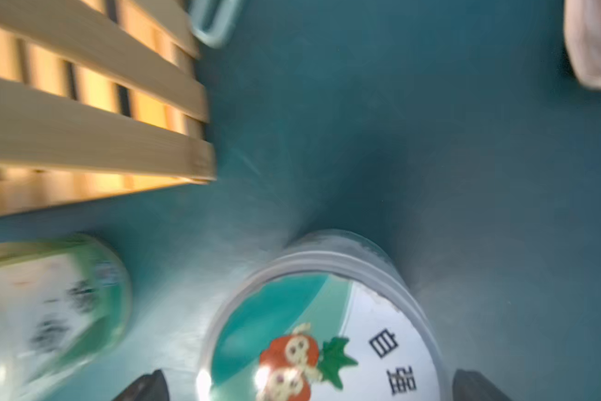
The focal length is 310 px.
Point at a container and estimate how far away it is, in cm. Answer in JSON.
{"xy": [322, 389], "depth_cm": 9.2}
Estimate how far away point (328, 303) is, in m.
0.093
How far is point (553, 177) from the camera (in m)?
0.169
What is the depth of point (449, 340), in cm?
18.0
